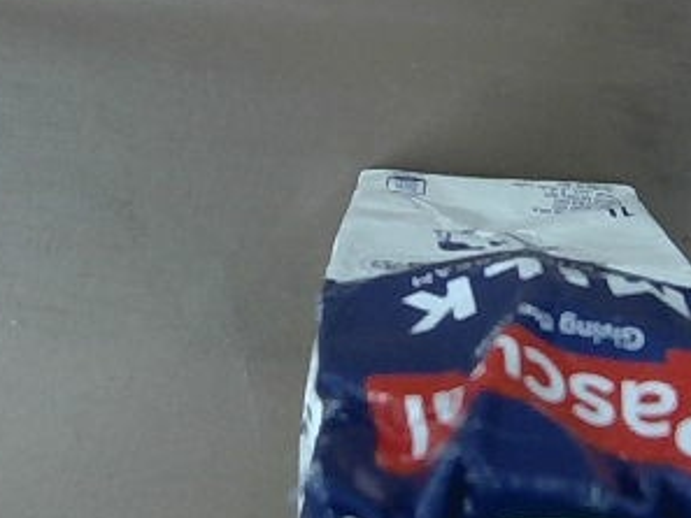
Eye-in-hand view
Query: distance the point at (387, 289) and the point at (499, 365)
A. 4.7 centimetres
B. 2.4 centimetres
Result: A.
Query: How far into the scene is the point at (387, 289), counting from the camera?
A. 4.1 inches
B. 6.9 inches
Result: B.
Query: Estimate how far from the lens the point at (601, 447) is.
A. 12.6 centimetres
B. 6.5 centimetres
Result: A.
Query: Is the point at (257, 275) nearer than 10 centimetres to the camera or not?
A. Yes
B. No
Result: B.
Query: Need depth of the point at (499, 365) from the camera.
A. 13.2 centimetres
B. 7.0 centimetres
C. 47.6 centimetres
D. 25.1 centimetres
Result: A.
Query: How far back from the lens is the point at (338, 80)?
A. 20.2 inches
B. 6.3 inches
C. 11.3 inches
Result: C.
